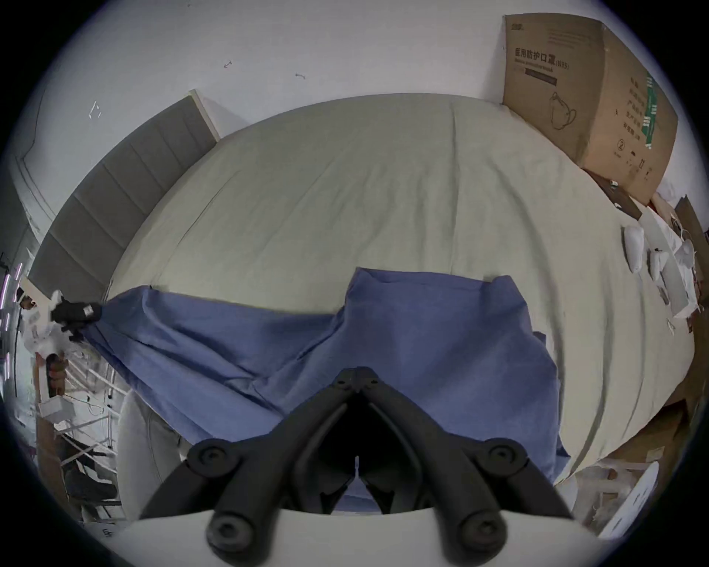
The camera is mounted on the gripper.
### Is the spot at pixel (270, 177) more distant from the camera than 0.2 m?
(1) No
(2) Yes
(2) Yes

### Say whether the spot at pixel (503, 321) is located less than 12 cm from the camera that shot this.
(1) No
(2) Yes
(1) No

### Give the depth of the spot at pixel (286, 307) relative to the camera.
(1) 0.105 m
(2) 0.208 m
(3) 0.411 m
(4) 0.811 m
(2) 0.208 m

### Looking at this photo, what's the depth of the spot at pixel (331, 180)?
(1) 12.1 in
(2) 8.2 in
(1) 12.1 in

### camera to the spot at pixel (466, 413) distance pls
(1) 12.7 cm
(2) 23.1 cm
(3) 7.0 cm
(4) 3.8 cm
(1) 12.7 cm

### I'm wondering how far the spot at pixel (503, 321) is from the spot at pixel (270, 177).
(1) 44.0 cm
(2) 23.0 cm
(1) 44.0 cm

